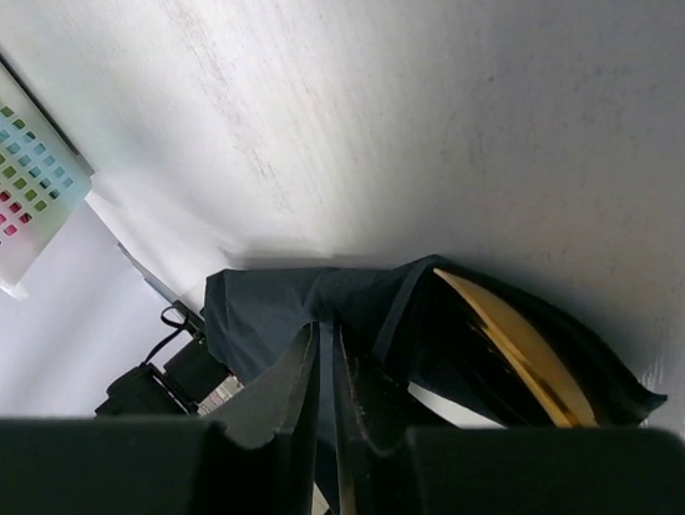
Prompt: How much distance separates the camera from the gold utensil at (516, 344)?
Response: ~8.3 cm

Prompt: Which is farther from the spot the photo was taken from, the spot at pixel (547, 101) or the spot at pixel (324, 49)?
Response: The spot at pixel (324, 49)

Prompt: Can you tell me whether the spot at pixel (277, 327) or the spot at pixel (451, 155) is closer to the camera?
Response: The spot at pixel (451, 155)

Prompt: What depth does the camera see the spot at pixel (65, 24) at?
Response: ~18.3 cm

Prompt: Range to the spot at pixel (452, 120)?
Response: ~7.5 cm

